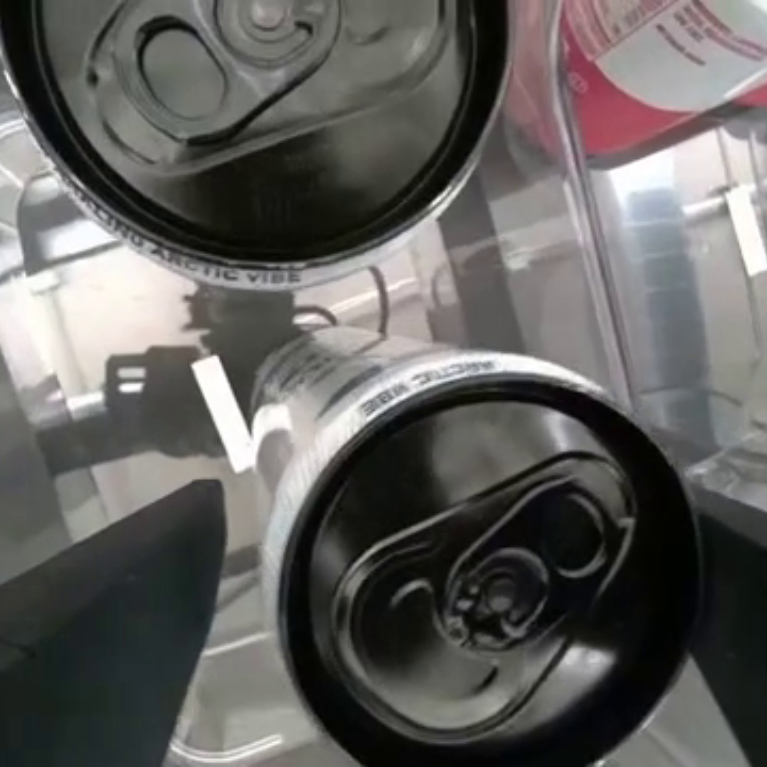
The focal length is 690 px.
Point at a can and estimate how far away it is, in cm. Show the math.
Location: (480, 552)
Edges: (263, 547), (697, 547)
Apparent span = 697 - 263 = 434 px
Physical span ~ 5.3 cm
Distance = focal length * physical span / apparent span = 690 * 5.3 / 434 = 8.4 cm
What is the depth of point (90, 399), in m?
0.22
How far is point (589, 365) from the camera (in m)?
0.24
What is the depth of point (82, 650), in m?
0.06
